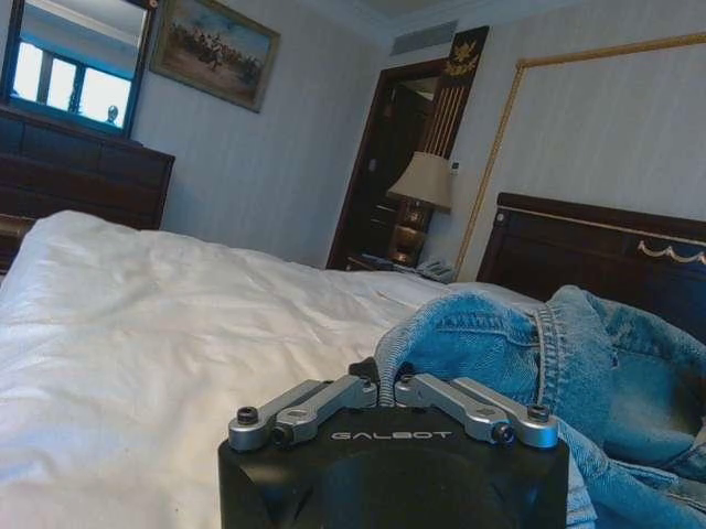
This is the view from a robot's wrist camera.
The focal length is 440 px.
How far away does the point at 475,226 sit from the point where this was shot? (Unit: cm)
The camera's distance to the point at 475,226 comes out to 267 cm.
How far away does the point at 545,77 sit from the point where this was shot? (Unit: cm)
From the look of it, the point at 545,77 is 243 cm from the camera.
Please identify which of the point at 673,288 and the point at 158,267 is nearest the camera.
Between the point at 673,288 and the point at 158,267, the one closer to the camera is the point at 158,267.
